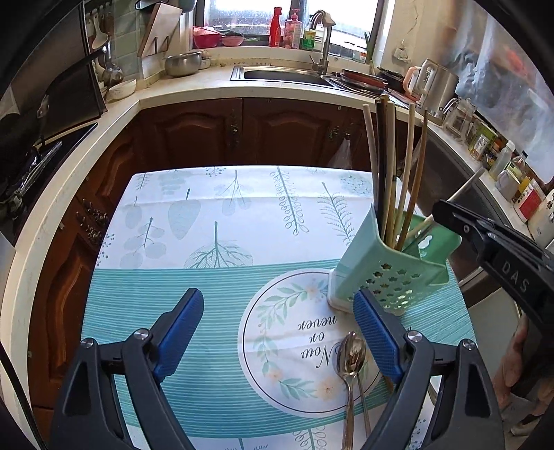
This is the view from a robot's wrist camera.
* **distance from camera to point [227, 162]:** 0.747m
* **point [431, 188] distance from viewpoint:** 0.684m
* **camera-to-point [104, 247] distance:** 0.281m
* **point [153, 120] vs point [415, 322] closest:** point [415, 322]
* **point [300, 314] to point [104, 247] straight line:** 0.338m
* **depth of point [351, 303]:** 0.252m
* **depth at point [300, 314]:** 0.262m
